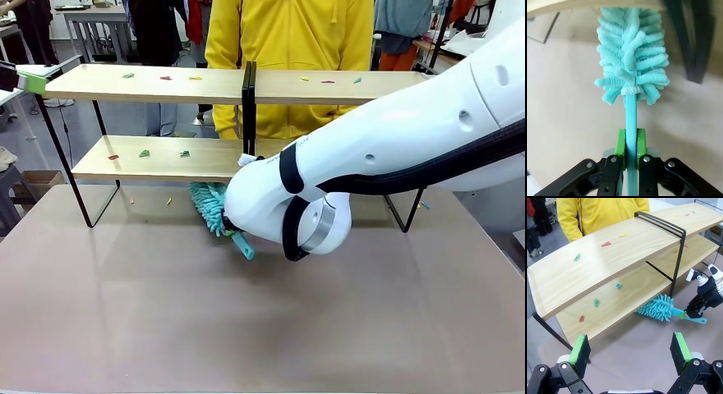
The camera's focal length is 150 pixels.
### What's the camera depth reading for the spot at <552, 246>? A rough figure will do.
107 in

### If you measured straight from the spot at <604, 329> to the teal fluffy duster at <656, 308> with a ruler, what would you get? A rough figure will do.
8 in

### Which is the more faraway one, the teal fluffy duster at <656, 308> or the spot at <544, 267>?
the teal fluffy duster at <656, 308>

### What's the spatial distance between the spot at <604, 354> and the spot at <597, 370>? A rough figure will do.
3 in

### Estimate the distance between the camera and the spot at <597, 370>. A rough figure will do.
20 in

